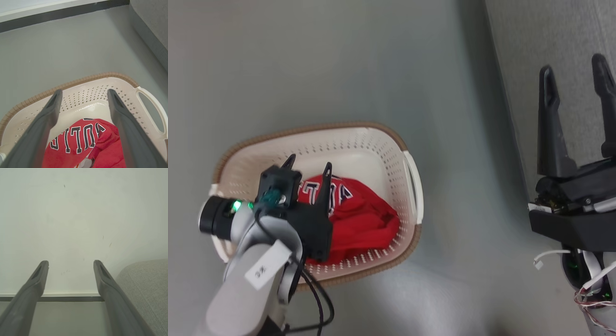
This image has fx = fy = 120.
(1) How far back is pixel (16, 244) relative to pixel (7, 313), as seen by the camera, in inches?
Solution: 17.6 inches
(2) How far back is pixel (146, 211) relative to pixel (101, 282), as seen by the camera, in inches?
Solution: 14.3 inches
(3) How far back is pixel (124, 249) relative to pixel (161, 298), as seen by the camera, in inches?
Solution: 10.3 inches
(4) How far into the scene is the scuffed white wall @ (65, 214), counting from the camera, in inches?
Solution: 17.9 inches
